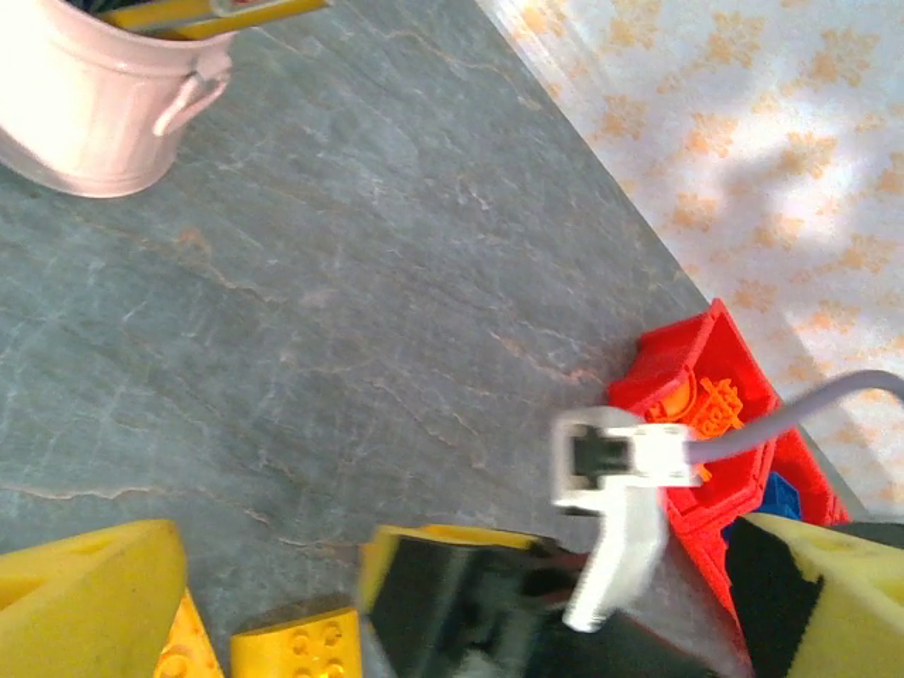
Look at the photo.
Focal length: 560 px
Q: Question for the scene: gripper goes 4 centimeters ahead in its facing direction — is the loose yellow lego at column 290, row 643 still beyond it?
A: yes
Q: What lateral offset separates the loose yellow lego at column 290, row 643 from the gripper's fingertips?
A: left 7.2 centimeters
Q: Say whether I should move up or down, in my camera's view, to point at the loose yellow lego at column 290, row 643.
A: down
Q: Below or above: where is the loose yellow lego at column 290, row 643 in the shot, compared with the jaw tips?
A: below
